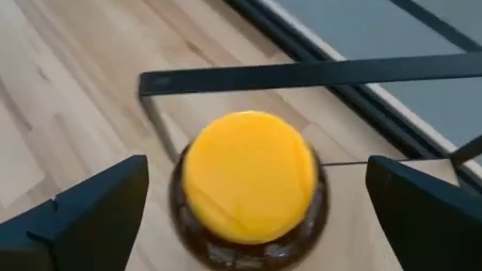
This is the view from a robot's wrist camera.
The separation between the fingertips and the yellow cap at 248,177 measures 0.7cm.
